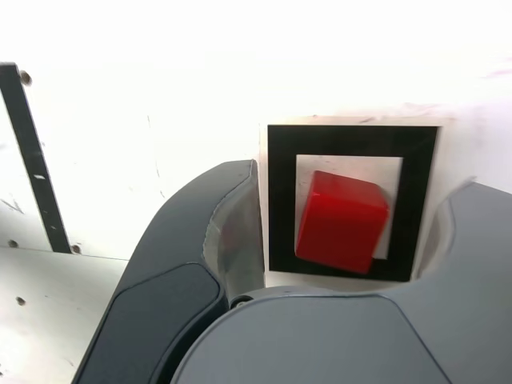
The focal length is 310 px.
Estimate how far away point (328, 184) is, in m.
0.179
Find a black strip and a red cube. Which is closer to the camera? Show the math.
Black strip: at (29, 132), depth: about 22.7 cm
Red cube: at (346, 215), depth: about 16.5 cm
Depths: 16.5 < 22.7
Closer to the camera: red cube
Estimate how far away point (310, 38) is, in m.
0.169
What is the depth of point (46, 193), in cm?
24.4
